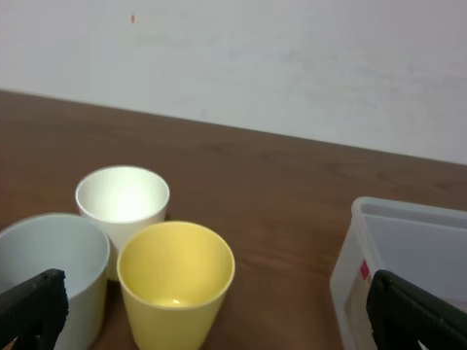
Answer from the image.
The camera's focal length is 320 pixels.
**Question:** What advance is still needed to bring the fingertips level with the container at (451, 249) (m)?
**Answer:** 0.167 m along the approach axis.

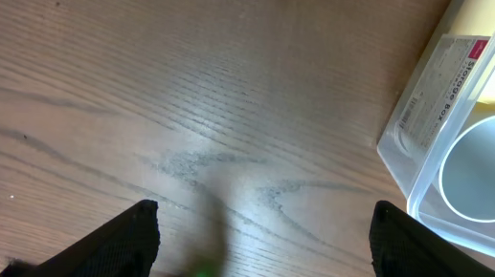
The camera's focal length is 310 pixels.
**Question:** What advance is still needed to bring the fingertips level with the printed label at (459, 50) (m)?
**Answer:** 0.135 m along the approach axis.

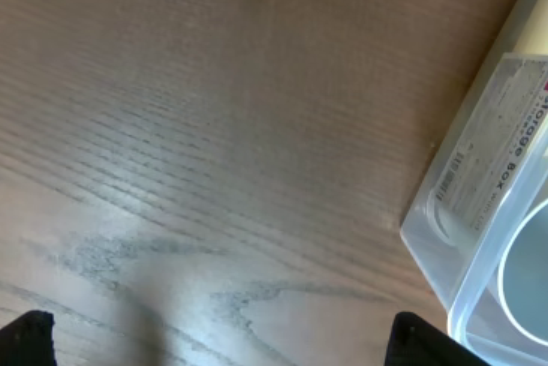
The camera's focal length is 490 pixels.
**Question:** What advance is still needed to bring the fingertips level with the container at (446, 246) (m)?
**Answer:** 0.113 m along the approach axis.

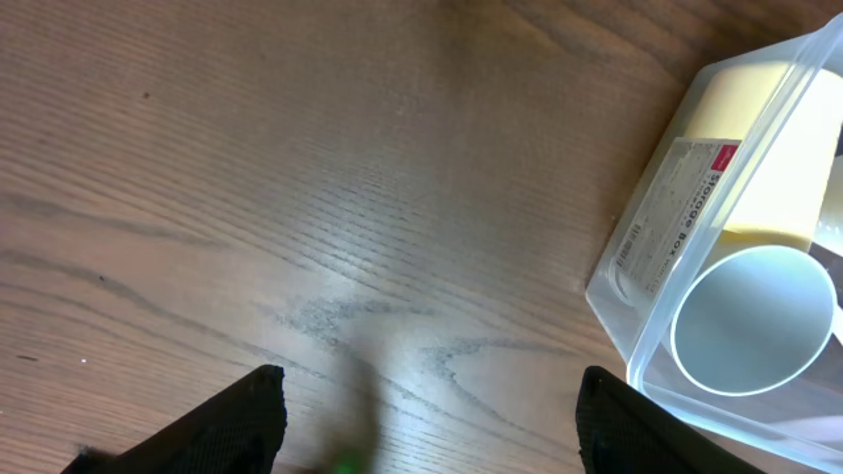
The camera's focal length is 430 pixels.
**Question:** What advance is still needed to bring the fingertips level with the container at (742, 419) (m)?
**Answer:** 0.078 m along the approach axis.

